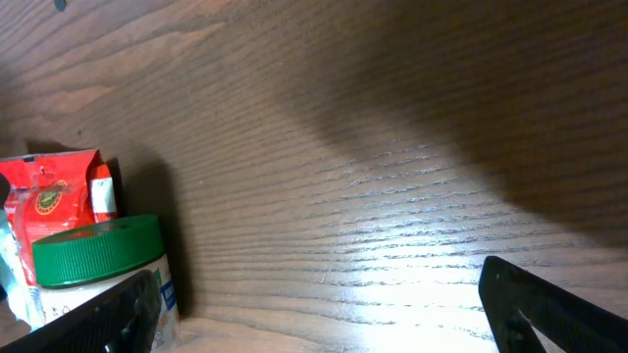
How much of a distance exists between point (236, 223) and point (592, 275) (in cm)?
16.1

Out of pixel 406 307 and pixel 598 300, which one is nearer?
pixel 598 300

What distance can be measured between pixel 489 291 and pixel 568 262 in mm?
49

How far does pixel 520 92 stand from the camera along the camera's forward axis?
11.4cm

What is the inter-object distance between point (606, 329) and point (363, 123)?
0.104 m

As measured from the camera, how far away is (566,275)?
0.116m

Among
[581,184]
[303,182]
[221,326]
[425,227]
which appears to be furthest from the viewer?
[221,326]

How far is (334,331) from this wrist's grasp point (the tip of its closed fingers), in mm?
87

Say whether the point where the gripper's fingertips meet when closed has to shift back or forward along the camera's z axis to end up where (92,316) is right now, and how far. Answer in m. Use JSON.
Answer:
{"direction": "back", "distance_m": 0.026}

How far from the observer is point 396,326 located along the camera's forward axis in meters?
0.150

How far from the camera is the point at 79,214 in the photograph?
0.227m

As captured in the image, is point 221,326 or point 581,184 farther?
point 221,326

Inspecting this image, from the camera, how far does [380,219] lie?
0.477 ft

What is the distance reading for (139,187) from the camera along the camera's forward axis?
0.725 feet

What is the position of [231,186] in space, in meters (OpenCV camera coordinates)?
(-0.046, 0.007, 0.183)

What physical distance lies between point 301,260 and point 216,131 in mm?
86

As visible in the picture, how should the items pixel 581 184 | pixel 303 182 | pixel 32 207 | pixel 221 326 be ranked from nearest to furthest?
pixel 581 184 → pixel 303 182 → pixel 221 326 → pixel 32 207

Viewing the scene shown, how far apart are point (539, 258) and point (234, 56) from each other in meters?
0.166

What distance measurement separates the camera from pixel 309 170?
0.158 meters

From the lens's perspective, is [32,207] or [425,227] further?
[32,207]

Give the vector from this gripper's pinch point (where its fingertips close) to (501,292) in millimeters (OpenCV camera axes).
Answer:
(51, -3, -10)

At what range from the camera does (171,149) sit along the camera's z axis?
7.90 inches

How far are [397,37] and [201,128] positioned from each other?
0.388 ft

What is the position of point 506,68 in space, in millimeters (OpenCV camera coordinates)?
(71, -39, 115)

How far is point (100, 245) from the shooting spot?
0.169m

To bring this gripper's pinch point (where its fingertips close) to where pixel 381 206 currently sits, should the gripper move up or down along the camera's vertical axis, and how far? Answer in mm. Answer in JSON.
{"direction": "up", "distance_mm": 21}

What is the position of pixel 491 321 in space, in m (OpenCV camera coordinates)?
(0.052, 0.042, 0.091)
